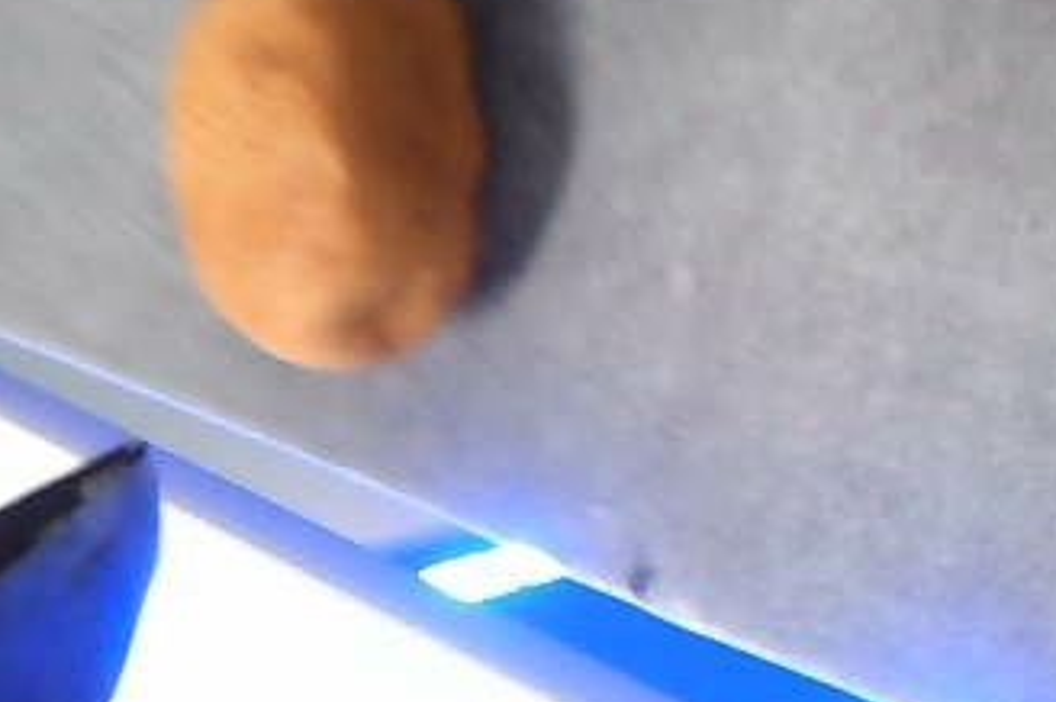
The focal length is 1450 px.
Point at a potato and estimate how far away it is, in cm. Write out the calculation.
Pixel: (326, 143)
Endpoints: (165, 146), (490, 146)
Apparent size = 490 - 165 = 325 px
Actual size ~ 6.7 cm
Distance from the camera = focal length * actual size / apparent size = 1450 * 6.7 / 325 = 29.9 cm
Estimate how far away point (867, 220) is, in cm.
27.9
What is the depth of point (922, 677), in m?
0.278
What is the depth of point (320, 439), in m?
0.348
